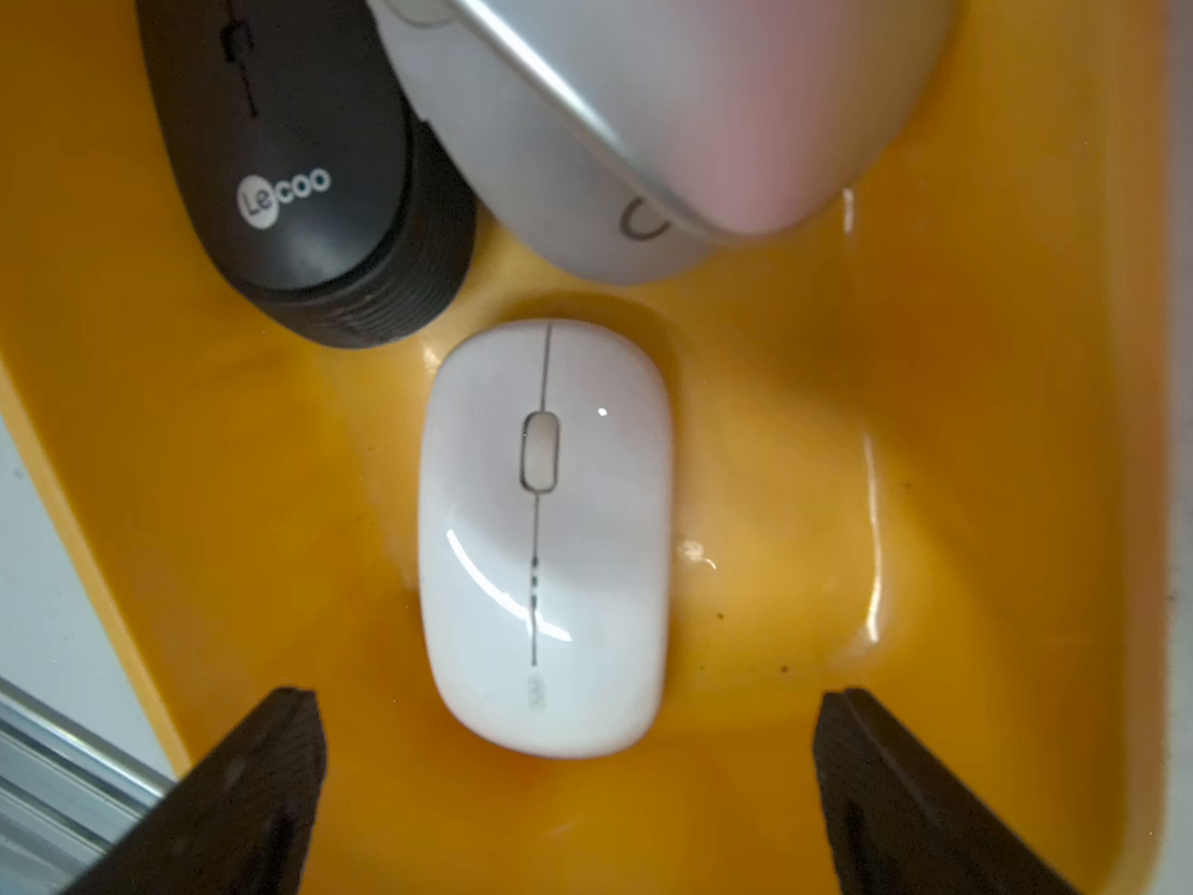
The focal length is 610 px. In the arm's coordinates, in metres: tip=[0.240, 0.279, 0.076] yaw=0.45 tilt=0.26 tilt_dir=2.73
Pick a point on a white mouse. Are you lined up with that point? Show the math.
White mouse: at (546, 487)
Going straight down, the gripper lands at: (619, 565)
Offset right in the image: about -0.016 m
Offset up in the image: about 0.017 m
Image right, in the arm's axes = (cos(yaw), sin(yaw)) = (cos(0.45), sin(0.45)) = (0.900, 0.435)
Image up, in the arm's axes = (-sin(yaw), cos(yaw)) = (-0.435, 0.900)
Move = offset right * image right + offset up * image up = -0.016 * (0.900, 0.435) + 0.017 * (-0.435, 0.900) = (-0.022, 0.008) m
Goal = tip + move = (0.240, 0.279) + (-0.022, 0.008) = (0.218, 0.287) m
Length of the move = sqrt((-0.022)^2 + 0.008^2) = 0.023 m
Lined up (within 0.02 m)? 0.023 >= 0.02, so no
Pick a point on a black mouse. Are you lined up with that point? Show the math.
Black mouse: at (329, 202)
Going straight down, the gripper lands at: (619, 565)
Offset right in the image: about -0.060 m
Offset up in the image: about 0.073 m
Image right, in the arm's axes = (cos(yaw), sin(yaw)) = (cos(0.45), sin(0.45)) = (0.900, 0.435)
Image up, in the arm's axes = (-sin(yaw), cos(yaw)) = (-0.435, 0.900)
Move = offset right * image right + offset up * image up = -0.060 * (0.900, 0.435) + 0.073 * (-0.435, 0.900) = (-0.086, 0.040) m
Goal = tip + move = (0.240, 0.279) + (-0.086, 0.040) = (0.154, 0.319) m
Length of the move = sqrt((-0.086)^2 + 0.040^2) = 0.095 m
Lined up (within 0.02 m)? 0.095 >= 0.02, so no
